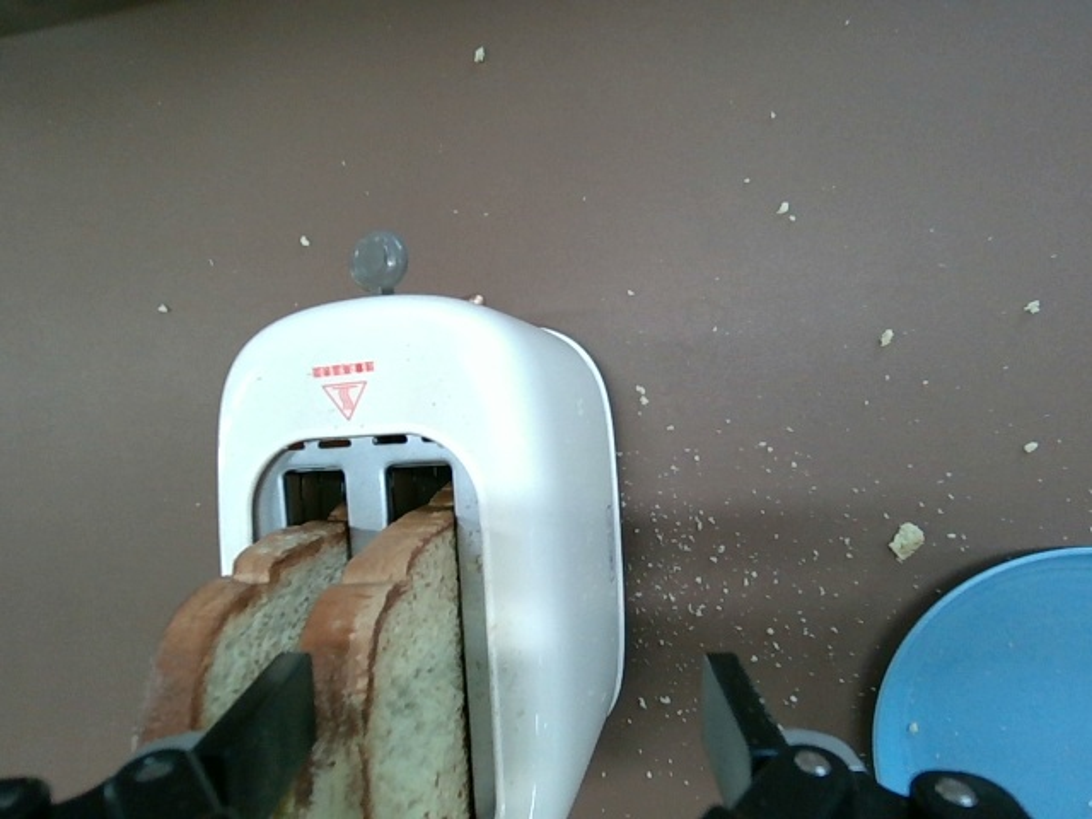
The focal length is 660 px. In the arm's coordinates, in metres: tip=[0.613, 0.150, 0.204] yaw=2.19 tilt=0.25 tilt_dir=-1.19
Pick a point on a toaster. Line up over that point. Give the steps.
Toaster: at (531, 512)
Going straight down, the gripper lands at: (578, 578)
Error right in the image ≈ -0.010 m
Error up in the image ≈ 0.028 m
Image right, in the arm's axes = (cos(yaw), sin(yaw)) = (cos(2.19), sin(2.19)) = (-0.580, 0.814)
Image up, in the arm's axes = (-sin(yaw), cos(yaw)) = (-0.814, -0.580)
Move = error right * image right + error up * image up = -0.010 * (-0.580, 0.814) + 0.028 * (-0.814, -0.580) = (-0.017, -0.024) m
Target = tip + move = (0.613, 0.150) + (-0.017, -0.024) = (0.596, 0.126) m
Length of the move = sqrt((-0.017)^2 + (-0.024)^2) = 0.029 m
Lined up before moving (within 0.02 m)? 0.029 >= 0.02, so no
